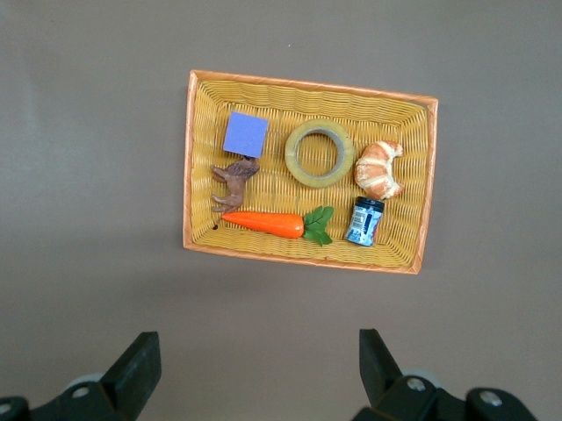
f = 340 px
Q1. A box must be placed so both the croissant and the purple cube at pixel (x=245, y=134) are to its right in the image. Which one should it sit just beside, the purple cube at pixel (x=245, y=134) or the croissant?
(A) the croissant
(B) the purple cube
A1. (B)

Q2. With the camera looking straight north, which compass direction, east or west, leads from the purple cube at pixel (x=245, y=134) toward the croissant?
(A) west
(B) east
A2. (B)

